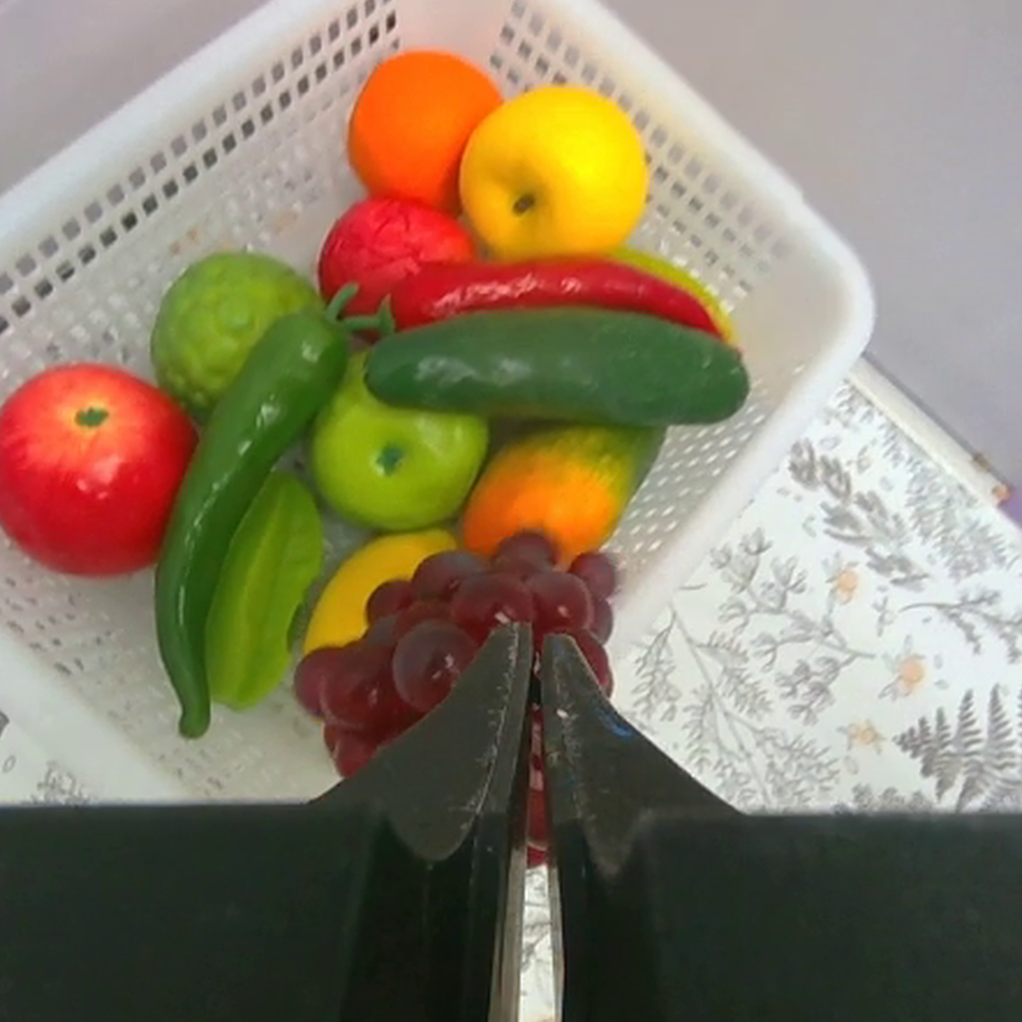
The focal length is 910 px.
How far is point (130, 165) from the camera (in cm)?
33.4
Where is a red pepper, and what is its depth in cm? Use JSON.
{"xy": [440, 292], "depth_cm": 35.1}
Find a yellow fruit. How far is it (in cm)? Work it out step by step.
Position in the image: (553, 172)
Edges: (461, 172), (646, 172)
Apparent size = 646 - 461 = 185 px
True size ≈ 7.8 cm
Depth = focal length × true size / apparent size = 910 × 7.8 / 185 = 38.4 cm
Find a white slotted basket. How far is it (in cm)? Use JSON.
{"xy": [225, 156], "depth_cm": 36.8}
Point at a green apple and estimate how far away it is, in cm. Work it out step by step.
Position in the image: (394, 468)
Edges: (317, 417), (465, 494)
Apparent size = √((465 - 317)² + (494 - 417)²) = 167 px
True size ≈ 6.5 cm
Depth = focal length × true size / apparent size = 910 × 6.5 / 167 = 35.4 cm
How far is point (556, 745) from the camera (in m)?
0.096
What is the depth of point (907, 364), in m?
0.513
